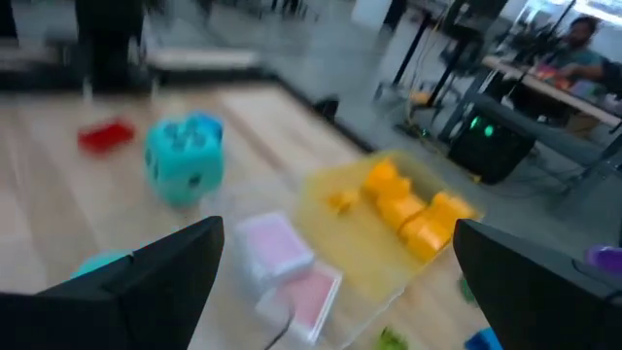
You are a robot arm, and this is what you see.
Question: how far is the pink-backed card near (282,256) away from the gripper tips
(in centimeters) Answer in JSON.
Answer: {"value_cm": 25.1}

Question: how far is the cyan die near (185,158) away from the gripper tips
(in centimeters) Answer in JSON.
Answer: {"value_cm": 30.6}

